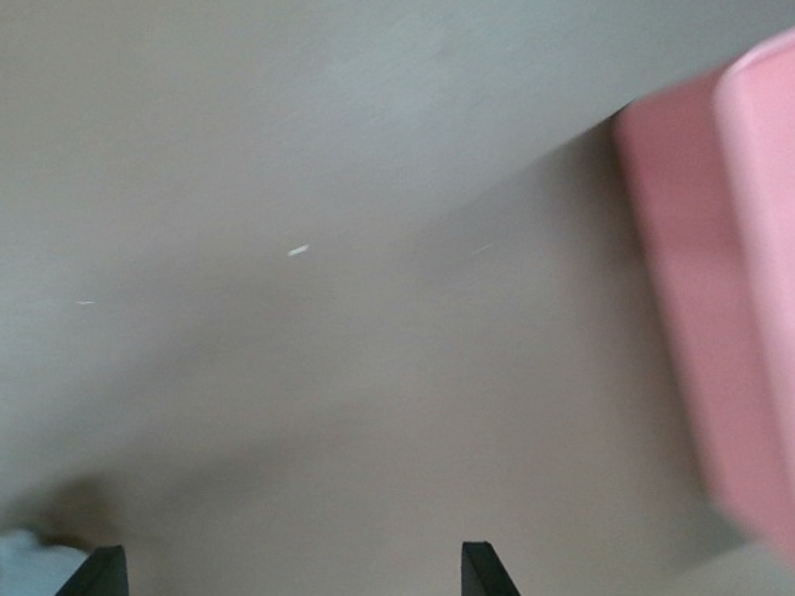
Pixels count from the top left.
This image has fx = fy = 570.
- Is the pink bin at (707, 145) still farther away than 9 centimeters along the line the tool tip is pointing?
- yes
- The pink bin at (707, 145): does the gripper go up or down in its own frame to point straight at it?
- It's up.
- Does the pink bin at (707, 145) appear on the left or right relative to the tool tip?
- Hmm, right.
